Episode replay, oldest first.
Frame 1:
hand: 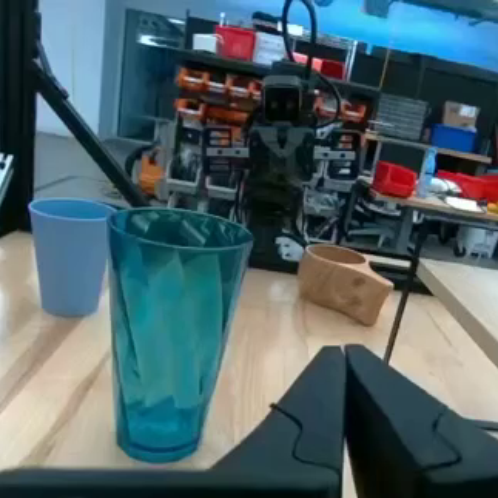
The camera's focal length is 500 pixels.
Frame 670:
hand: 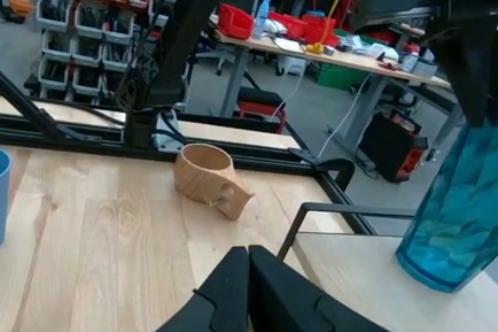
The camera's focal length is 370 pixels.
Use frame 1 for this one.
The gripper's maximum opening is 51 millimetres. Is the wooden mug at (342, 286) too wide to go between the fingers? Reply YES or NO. YES.
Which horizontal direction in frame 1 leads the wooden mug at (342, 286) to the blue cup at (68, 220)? Left.
